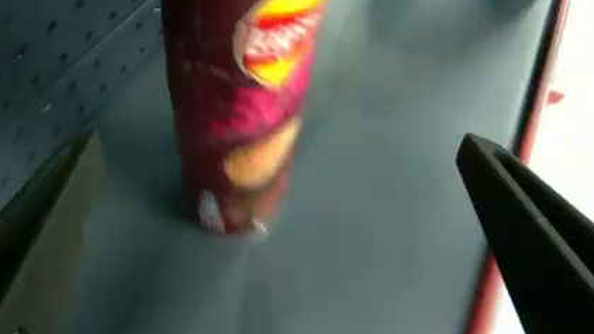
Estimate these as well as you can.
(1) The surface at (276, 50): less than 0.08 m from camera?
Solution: No.
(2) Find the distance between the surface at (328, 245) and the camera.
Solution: 295 mm.
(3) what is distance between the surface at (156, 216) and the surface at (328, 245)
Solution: 112 mm.
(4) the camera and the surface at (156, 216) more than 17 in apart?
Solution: No.
